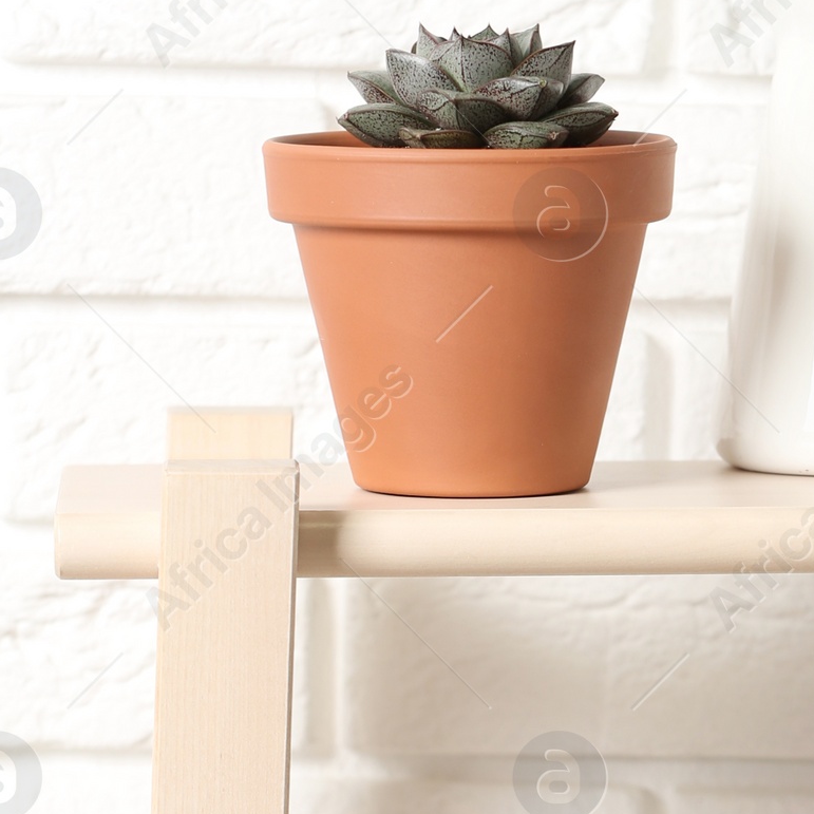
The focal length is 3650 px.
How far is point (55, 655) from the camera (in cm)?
126.1
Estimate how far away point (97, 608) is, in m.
1.262
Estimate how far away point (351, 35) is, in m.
1.254
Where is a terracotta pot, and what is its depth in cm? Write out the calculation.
Position in the image: (470, 300)
Opposite edges: (439, 152), (510, 492)
Size in pixels = √((510 − 439)² + (492 − 152)²) = 347 px
Physical size ≈ 10.4 cm
Distance from the camera = focal length × physical size ÷ size in pixels = 3650 × 10.4 ÷ 347 = 109.4 cm
